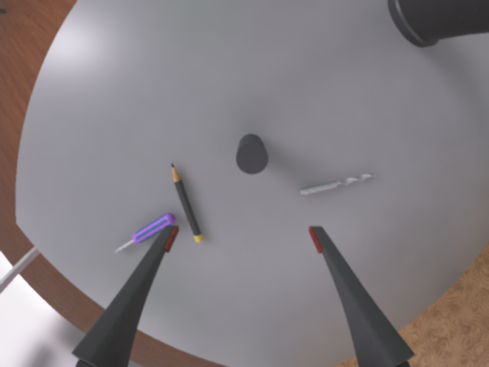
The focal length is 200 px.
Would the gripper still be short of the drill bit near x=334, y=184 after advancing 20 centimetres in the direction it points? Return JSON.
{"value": false}
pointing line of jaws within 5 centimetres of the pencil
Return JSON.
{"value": false}
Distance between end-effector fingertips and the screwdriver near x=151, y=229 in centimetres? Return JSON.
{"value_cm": 16.6}
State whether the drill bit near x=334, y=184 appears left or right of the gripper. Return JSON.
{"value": "right"}
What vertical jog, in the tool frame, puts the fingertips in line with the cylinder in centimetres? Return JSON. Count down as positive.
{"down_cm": -3.4}
